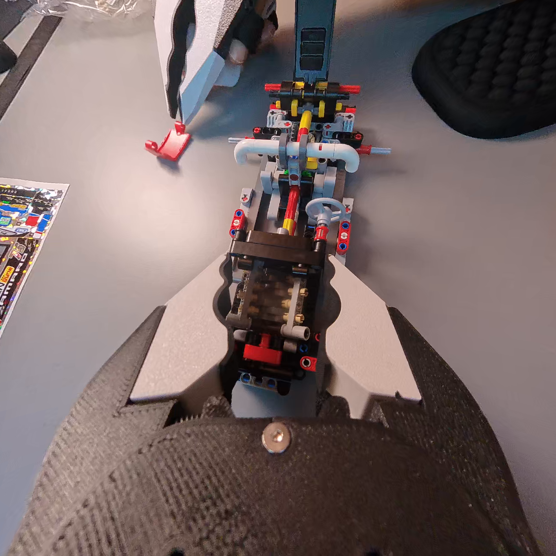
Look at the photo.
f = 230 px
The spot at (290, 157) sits 15 cm from the camera.
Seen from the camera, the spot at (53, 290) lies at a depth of 20 cm.
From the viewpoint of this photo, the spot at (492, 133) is 19 cm away.
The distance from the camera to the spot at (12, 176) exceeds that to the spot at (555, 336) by 9 cm.
